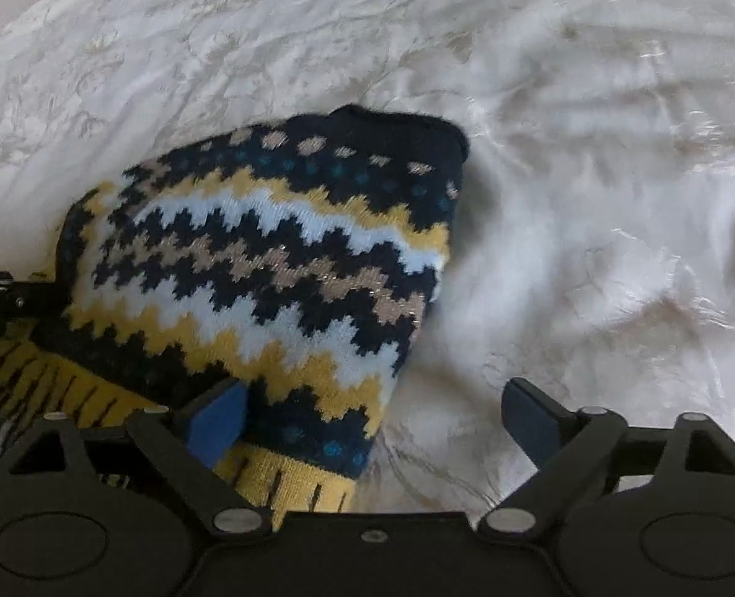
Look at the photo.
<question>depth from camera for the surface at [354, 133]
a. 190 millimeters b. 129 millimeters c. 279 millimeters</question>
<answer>a.</answer>
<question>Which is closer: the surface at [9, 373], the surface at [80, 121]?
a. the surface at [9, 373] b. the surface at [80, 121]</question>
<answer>a.</answer>
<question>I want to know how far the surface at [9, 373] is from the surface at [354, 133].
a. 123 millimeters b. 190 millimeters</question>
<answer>b.</answer>
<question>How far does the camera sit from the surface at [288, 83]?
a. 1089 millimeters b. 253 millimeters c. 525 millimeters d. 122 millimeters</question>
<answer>b.</answer>
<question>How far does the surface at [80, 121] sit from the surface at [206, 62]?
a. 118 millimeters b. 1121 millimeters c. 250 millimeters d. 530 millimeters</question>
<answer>a.</answer>
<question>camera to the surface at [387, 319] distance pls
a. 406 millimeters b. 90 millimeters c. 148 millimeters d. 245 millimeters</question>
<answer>c.</answer>
